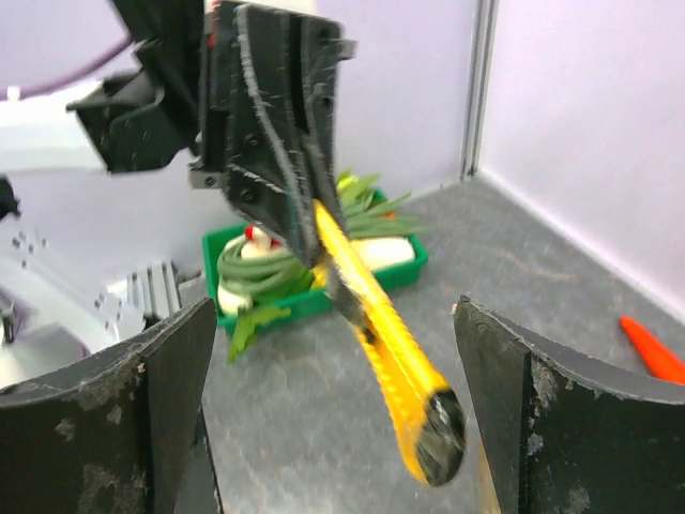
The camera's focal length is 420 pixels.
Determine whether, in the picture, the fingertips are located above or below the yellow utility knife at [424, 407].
The fingertips appear above the yellow utility knife at [424, 407] in the picture.
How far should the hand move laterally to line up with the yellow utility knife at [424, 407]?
My estimate is 2.6 cm right.
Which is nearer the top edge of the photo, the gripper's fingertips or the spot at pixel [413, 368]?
The gripper's fingertips are nearer the top of the photo than the spot at pixel [413, 368].
